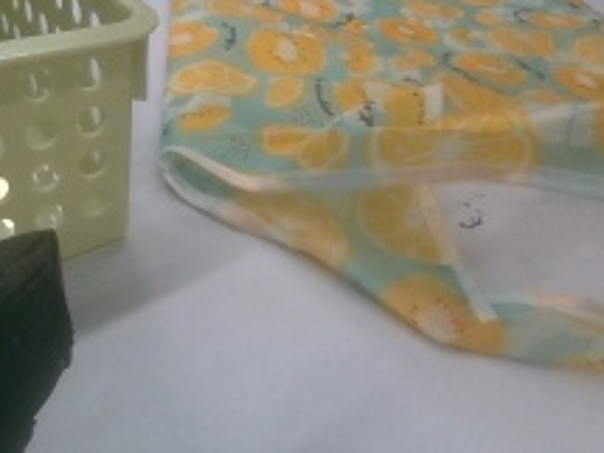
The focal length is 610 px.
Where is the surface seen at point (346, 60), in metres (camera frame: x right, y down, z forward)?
(0.026, -0.097, 0.357)

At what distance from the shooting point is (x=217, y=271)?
217 mm

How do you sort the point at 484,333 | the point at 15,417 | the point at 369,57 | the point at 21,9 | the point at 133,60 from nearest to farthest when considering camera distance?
the point at 15,417 → the point at 133,60 → the point at 484,333 → the point at 21,9 → the point at 369,57

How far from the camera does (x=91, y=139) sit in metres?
0.183

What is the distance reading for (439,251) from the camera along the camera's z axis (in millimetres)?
233

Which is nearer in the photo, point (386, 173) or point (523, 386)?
point (523, 386)

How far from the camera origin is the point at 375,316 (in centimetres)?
21.1

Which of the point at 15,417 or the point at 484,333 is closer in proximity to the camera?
the point at 15,417

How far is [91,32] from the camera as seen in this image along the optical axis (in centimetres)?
16.1

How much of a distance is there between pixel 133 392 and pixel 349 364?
6.6 cm

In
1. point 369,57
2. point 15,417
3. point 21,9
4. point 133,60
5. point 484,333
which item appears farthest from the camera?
point 369,57

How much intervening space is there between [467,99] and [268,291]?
190 millimetres

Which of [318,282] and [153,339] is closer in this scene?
[153,339]

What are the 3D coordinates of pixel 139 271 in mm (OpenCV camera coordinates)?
(-57, 16, 211)

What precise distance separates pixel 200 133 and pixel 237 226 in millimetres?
57

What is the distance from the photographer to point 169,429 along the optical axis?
0.166 m

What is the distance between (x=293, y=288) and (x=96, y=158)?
7.9cm

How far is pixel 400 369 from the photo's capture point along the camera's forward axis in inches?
7.63

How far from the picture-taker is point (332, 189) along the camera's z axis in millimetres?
238

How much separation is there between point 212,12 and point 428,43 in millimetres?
149

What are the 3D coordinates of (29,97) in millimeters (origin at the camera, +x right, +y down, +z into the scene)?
(-73, -34, 160)

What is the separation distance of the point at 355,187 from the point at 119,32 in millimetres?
108

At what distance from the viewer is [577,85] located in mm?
400
